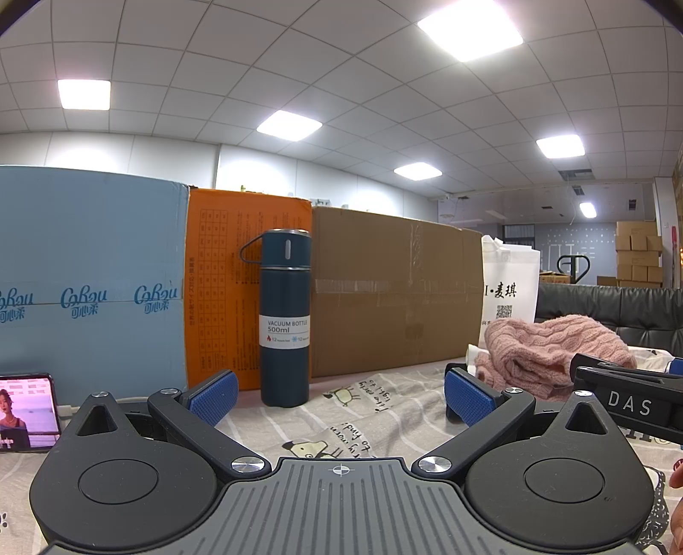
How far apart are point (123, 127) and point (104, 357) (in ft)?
12.567

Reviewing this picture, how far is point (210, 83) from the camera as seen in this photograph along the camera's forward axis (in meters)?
2.204

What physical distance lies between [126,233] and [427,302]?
52.3cm

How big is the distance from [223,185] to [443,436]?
4.003 m

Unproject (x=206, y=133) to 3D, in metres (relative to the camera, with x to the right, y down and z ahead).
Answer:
(-1.648, -1.937, 3.234)

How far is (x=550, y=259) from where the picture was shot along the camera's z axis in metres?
5.258

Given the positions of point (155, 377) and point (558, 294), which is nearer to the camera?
point (155, 377)

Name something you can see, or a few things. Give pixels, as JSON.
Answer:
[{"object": "printed bedsheet", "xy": [342, 423]}]

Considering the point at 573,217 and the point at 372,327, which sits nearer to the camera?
the point at 372,327

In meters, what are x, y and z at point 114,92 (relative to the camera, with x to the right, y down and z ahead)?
(-2.147, -1.891, 1.931)

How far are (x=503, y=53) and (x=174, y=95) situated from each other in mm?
2887

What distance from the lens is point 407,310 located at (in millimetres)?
587

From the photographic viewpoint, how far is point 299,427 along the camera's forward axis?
1.055 ft

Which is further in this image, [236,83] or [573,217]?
[573,217]

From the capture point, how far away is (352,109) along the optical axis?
113.55 inches

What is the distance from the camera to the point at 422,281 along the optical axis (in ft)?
1.963

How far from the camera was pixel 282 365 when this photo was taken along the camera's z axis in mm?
381

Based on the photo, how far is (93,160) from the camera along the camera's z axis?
2.577 meters
